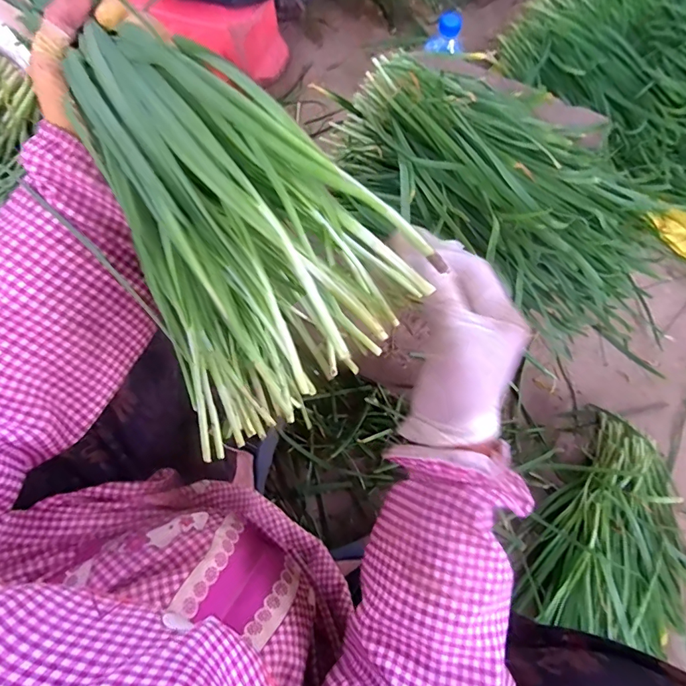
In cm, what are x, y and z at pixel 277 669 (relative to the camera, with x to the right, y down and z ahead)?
(-4.2, 20.8, 28.4)

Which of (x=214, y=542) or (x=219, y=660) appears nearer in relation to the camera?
(x=219, y=660)

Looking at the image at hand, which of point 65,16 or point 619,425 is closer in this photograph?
point 65,16

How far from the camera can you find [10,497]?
0.289 m

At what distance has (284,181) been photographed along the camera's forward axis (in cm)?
22.7

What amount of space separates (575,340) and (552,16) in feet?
2.008

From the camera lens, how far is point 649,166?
0.740 m

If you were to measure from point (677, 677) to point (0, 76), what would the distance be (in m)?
0.797

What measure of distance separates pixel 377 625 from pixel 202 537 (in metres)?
0.136

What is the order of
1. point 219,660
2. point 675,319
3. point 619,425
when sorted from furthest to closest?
point 675,319, point 619,425, point 219,660

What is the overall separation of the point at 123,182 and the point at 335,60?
839mm

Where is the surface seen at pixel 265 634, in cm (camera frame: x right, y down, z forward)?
(-5.2, 19.3, 29.5)

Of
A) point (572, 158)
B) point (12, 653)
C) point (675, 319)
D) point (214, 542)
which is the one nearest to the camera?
point (12, 653)

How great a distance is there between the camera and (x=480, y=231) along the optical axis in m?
0.486

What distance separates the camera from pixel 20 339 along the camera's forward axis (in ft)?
0.925

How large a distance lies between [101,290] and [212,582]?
0.697 ft

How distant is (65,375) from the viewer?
11.98 inches

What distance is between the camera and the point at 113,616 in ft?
0.752

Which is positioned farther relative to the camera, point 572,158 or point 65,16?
point 572,158

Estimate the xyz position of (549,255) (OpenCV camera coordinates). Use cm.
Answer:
(22.8, -9.6, 49.2)

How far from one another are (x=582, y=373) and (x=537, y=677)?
49.0 cm

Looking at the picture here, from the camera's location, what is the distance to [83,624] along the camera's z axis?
0.218m

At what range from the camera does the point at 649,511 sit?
0.611m
